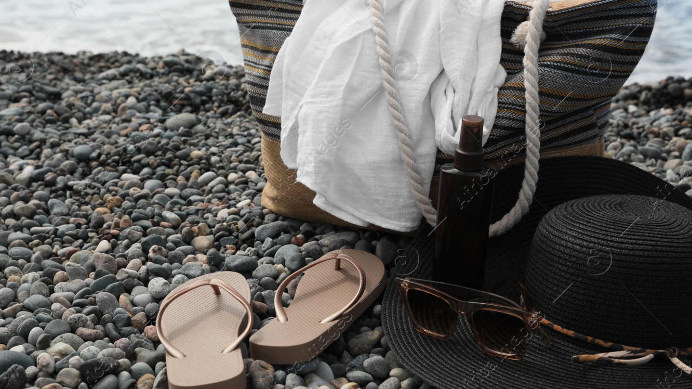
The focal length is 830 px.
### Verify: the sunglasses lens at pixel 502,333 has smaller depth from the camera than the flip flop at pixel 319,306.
Yes

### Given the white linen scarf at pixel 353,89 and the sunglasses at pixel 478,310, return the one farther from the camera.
The white linen scarf

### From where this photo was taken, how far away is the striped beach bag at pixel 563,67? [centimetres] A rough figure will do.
87 cm

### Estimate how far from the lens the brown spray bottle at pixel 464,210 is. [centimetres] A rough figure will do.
81 cm

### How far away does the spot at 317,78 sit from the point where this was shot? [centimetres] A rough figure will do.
92 cm

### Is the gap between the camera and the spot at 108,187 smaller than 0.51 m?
No

